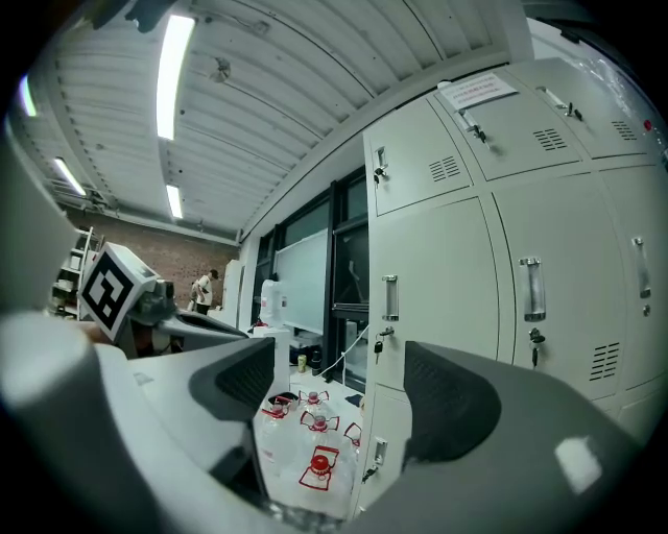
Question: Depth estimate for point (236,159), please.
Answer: 5.5ft

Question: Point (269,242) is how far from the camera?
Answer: 11.3ft

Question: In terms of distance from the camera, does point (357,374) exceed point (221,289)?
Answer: no

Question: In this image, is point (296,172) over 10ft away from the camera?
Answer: no

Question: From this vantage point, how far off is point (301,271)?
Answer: 7.0ft

